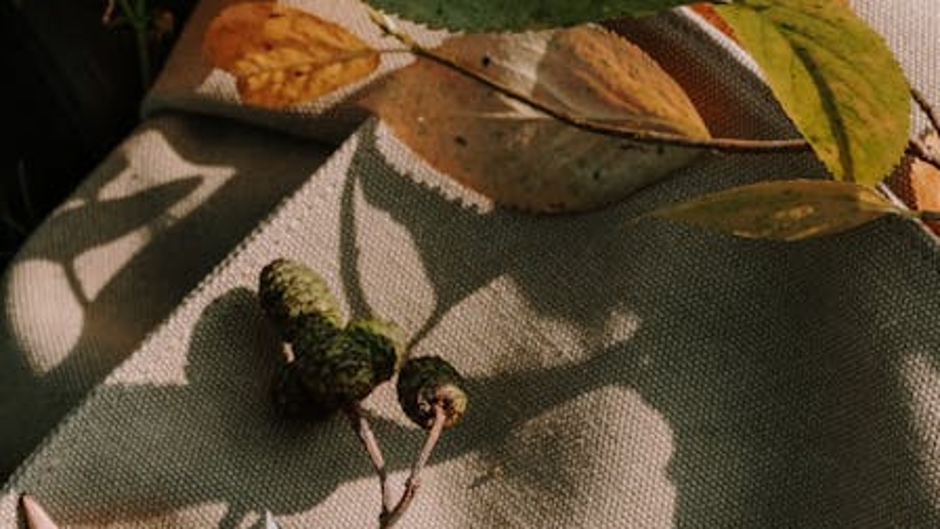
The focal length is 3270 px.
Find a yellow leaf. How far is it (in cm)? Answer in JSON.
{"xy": [529, 137], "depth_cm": 61.6}
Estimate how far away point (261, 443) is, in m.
0.621
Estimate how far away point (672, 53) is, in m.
0.617
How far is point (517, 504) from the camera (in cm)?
62.4
